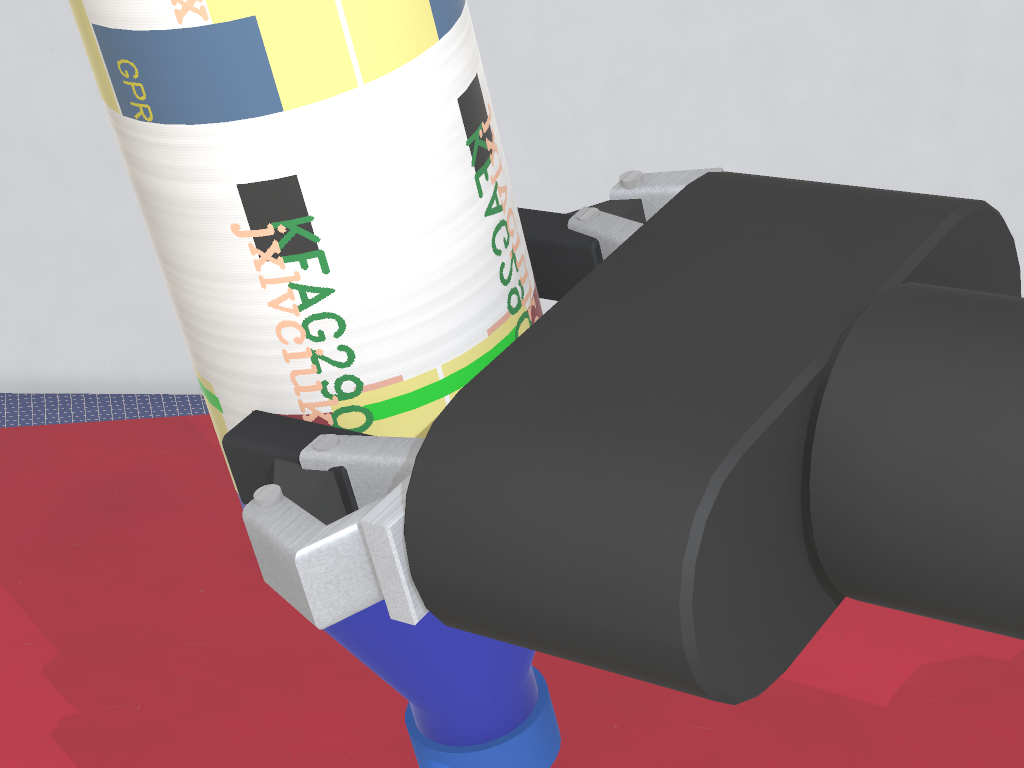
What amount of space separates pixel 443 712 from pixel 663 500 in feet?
0.449

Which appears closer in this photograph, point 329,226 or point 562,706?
point 329,226

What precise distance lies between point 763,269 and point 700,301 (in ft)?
0.041

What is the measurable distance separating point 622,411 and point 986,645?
0.447 metres

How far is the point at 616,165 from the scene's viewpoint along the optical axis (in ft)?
10.547

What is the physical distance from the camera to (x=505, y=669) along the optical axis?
0.426 m

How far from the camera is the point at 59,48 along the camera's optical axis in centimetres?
317.0

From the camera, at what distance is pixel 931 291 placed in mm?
332

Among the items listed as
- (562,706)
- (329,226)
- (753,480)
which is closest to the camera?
(753,480)

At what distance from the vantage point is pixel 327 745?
0.674 m

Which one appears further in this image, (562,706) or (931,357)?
(562,706)

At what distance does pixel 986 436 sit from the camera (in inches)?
12.10

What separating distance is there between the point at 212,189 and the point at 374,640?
0.319 feet

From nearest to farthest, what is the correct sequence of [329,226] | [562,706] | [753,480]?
[753,480], [329,226], [562,706]

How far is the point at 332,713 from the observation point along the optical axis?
694 millimetres

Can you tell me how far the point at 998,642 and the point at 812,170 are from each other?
2.516 metres

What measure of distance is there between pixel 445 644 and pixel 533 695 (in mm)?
41

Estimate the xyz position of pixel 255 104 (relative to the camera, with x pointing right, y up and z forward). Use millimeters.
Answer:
(-40, 44, 347)

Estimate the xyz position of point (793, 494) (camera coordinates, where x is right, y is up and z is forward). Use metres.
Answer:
(0.042, -0.016, 0.327)

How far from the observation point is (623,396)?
0.331m

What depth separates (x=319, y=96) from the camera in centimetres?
34.7

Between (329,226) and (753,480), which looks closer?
(753,480)

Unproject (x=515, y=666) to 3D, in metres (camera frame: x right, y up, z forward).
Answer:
(0.001, -0.055, 0.429)
